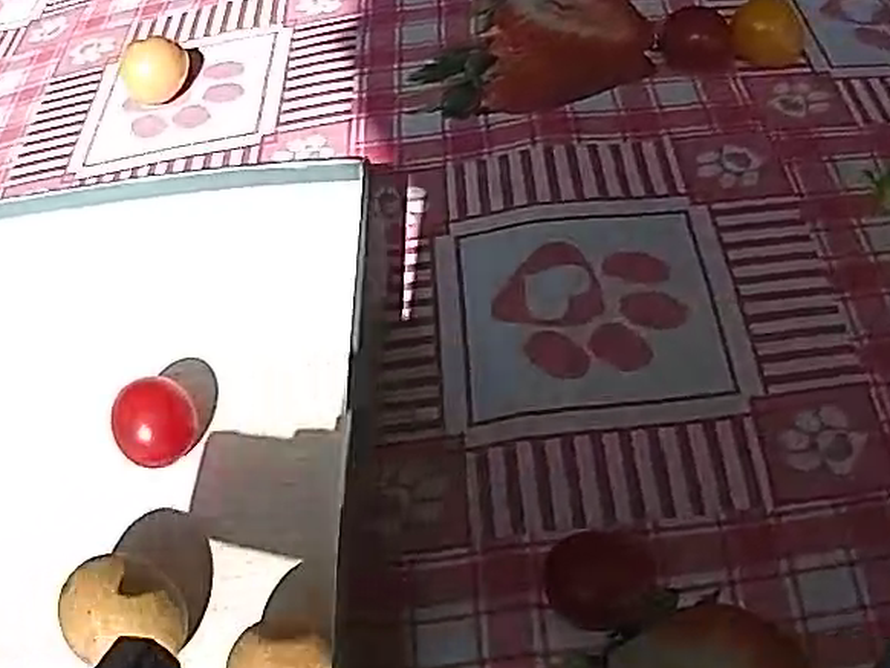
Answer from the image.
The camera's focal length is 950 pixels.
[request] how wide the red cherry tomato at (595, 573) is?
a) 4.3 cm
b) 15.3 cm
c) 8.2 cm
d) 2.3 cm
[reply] d
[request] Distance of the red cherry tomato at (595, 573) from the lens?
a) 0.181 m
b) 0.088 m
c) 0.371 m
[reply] a
